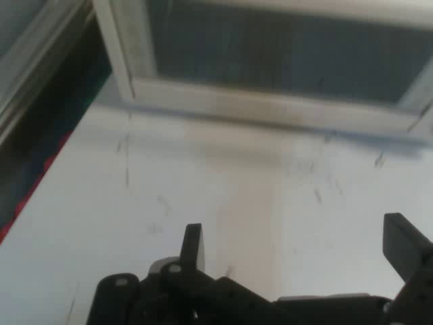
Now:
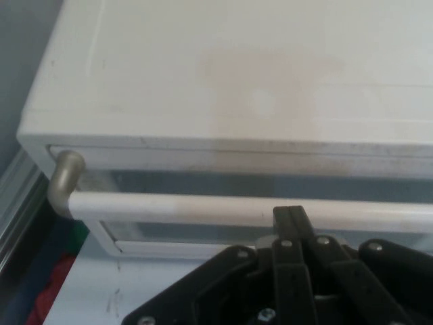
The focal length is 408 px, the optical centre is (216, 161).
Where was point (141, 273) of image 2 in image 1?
[150, 124]
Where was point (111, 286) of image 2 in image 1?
[123, 132]
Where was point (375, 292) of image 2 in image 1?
on the gripper
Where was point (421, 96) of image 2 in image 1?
out of view
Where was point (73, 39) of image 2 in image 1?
out of view
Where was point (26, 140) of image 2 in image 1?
out of view
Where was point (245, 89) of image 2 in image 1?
out of view
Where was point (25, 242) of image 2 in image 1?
[41, 97]
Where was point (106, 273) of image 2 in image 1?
[118, 121]
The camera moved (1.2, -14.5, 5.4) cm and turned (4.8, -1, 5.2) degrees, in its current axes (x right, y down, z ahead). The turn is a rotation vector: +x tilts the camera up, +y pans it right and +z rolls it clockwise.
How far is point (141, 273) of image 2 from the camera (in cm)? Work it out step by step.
Same point in image 1: (150, 124)
Lens distortion: small
Corrected for the turn = (150, 124) rotated by (-4.8, 1, -5.2) degrees = (156, 164)
Shift in y = 164 − 273 = -109 px
Pixels from centre = 164 − 161 = 3 px
Depth = (focal length × move down − pixels from centre × move ahead) ÷ shift = (408 × (-14.5) − 3 × 5.4) ÷ (-109) = (-5916 − 16.2) ÷ (-109) = -5932.2 ÷ (-109) = 54.4 cm
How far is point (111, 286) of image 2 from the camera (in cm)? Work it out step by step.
Same point in image 1: (123, 132)
Lens distortion: small
Corrected for the turn = (123, 132) rotated by (-4.8, 1, -5.2) degrees = (130, 174)
Shift in y = 174 − 286 = -112 px
Pixels from centre = 174 − 161 = 13 px
Depth = (focal length × move down − pixels from centre × move ahead) ÷ shift = (408 × (-14.5) − 13 × 5.4) ÷ (-112) = (-5916 − 70.2) ÷ (-112) = -5986.2 ÷ (-112) = 53.4 cm
